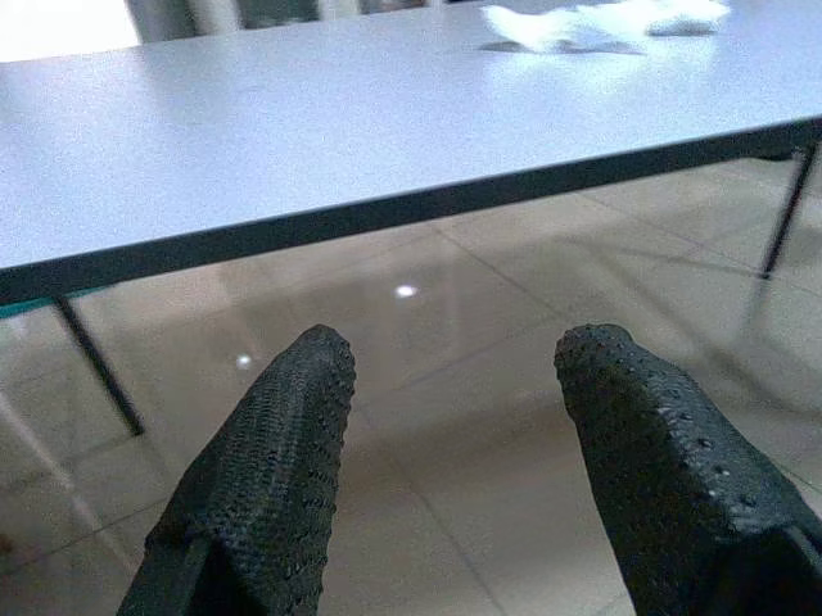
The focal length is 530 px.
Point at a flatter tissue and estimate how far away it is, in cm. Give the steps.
Position in the image: (618, 26)
Opposite edges: (489, 26), (718, 26)
Size in pixels = 718 - 489 = 229 px
Actual size ≈ 19.7 cm
Distance from the camera = focal length * actual size / size in pixels = 530 * 19.7 / 229 = 45.6 cm
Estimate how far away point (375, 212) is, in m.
0.245
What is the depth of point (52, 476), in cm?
92.8
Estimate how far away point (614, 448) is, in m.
0.079
